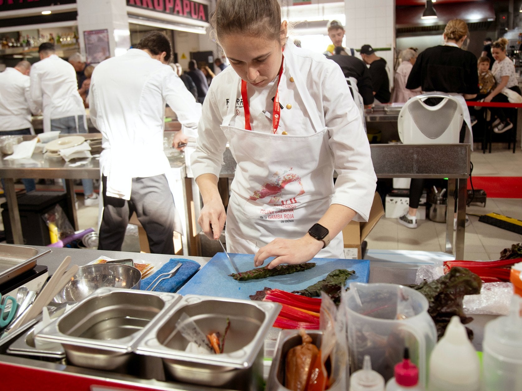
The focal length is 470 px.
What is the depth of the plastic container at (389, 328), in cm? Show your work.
Edges: (386, 283), (386, 380)
Physical size ≈ 18.2 cm
Size in pixels = 380 - 283 = 97 px
Distance = focal length · physical size / size in pixels = 470 · 18.2 / 97 = 88.2 cm
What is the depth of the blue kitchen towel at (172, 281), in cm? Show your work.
Edges: (140, 289), (200, 265)
Physical size ≈ 21.3 cm
Size in pixels = √((200 - 140)² + (289 - 265)²) = 65 px
Distance = focal length · physical size / size in pixels = 470 · 21.3 / 65 = 154.0 cm
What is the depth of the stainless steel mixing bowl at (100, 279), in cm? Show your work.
Edges: (54, 297), (140, 279)
Physical size ≈ 28.2 cm
Size in pixels = √((140 - 54)² + (297 - 279)²) = 88 px
Distance = focal length · physical size / size in pixels = 470 · 28.2 / 88 = 150.6 cm
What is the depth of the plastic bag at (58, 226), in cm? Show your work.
Edges: (50, 209), (64, 238)
Physical size ≈ 27.8 cm
Size in pixels = √((64 - 50)² + (238 - 209)²) = 32 px
Distance = focal length · physical size / size in pixels = 470 · 27.8 / 32 = 408.3 cm
